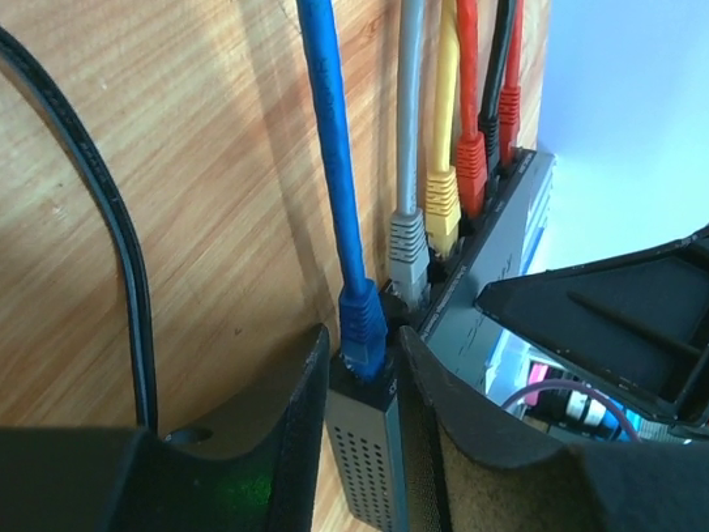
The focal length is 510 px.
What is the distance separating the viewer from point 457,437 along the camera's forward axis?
7.3 cm

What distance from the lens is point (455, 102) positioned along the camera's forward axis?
193mm

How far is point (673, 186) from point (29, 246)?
0.485 meters

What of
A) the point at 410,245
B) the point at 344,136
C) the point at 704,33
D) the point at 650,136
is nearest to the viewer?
the point at 344,136

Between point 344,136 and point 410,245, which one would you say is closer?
point 344,136

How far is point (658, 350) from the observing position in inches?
7.25

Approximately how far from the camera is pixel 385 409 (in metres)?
0.149

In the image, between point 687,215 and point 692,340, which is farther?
point 687,215

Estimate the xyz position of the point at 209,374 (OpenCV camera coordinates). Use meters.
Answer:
(-0.032, 0.024, 0.111)

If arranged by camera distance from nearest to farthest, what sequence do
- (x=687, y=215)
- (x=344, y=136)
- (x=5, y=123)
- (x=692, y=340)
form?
(x=5, y=123) → (x=344, y=136) → (x=692, y=340) → (x=687, y=215)

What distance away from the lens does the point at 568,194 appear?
0.490 meters

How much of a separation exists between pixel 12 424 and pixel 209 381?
1.65 inches

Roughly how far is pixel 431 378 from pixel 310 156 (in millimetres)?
59

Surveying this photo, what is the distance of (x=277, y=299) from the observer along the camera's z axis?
0.127 metres

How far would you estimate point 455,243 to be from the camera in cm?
19.3

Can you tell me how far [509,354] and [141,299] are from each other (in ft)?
1.539

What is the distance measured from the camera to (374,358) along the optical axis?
0.149m

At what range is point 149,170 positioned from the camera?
0.083 meters

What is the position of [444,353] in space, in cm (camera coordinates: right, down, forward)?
(3.4, 3.3, 19.1)

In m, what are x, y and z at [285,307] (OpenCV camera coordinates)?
(-0.018, 0.011, 0.131)

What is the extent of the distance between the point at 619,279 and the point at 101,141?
0.186 metres

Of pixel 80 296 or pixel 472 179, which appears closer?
pixel 80 296
